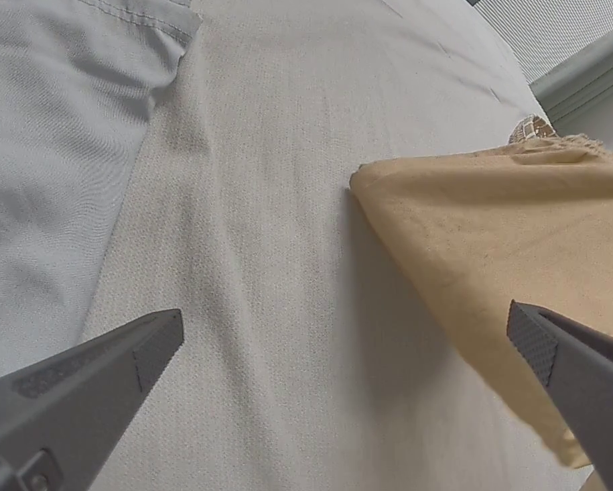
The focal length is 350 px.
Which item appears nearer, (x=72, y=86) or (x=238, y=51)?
(x=72, y=86)

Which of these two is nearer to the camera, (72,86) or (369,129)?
(72,86)

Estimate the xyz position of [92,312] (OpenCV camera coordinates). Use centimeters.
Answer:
(-9.7, 3.6, 15.2)

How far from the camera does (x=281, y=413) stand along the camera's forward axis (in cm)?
19.4

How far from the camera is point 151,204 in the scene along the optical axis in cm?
18.3

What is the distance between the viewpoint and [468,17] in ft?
2.837

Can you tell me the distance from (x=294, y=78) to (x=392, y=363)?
0.245 m

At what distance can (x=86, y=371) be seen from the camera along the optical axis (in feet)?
0.208

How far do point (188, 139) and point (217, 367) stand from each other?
0.434ft

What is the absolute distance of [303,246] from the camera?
0.780 feet

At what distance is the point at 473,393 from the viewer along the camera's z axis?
0.971ft

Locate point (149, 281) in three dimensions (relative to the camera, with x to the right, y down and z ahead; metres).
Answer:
(-0.079, 0.021, 0.173)

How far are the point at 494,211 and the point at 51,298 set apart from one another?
0.778 feet

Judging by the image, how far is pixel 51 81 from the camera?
0.141 m

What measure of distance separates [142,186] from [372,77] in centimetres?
28.7

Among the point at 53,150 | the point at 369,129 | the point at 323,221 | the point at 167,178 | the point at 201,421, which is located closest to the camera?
the point at 53,150

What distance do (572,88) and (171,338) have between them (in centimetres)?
201.7

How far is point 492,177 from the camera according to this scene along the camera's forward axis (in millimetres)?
201

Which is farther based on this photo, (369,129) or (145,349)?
(369,129)

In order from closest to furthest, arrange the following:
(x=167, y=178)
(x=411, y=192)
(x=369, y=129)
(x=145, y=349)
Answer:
(x=145, y=349) < (x=167, y=178) < (x=411, y=192) < (x=369, y=129)

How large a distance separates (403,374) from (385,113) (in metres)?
0.256

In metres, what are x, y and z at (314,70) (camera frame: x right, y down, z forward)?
(0.006, -0.162, 0.298)

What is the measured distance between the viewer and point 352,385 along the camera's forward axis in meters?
0.229
